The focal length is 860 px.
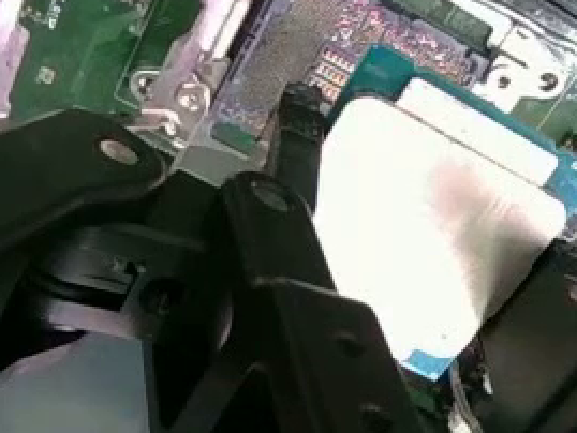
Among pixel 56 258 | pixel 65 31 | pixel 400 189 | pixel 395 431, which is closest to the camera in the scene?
pixel 395 431

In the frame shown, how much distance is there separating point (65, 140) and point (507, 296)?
84mm

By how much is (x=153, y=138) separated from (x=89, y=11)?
3.7 cm

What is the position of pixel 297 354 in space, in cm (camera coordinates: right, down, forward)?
(0.1, 1.3, 8.0)

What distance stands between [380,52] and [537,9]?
0.102 metres

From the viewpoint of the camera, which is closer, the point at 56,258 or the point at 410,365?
the point at 56,258

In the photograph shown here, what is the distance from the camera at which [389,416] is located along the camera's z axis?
77 mm

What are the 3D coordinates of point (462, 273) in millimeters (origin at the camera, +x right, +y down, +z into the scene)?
(31, 10, 148)

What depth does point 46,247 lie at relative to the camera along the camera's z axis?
0.095m

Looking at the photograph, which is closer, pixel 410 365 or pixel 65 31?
pixel 410 365

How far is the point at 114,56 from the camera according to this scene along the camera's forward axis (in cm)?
23.7

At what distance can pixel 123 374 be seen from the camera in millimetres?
245

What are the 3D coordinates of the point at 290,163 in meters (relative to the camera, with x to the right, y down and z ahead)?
(0.000, -0.008, 0.125)

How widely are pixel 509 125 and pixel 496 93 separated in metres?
0.090

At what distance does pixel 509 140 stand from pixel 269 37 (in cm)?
10.3

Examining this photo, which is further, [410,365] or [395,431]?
[410,365]

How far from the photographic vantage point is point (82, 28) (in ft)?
0.765

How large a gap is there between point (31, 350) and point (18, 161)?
0.022m

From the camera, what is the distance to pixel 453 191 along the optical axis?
0.140 metres

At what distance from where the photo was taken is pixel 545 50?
8.83 inches

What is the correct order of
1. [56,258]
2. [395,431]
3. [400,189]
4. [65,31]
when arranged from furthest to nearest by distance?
[65,31], [400,189], [56,258], [395,431]

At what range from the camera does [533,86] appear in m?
0.228

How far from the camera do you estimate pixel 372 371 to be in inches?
3.24
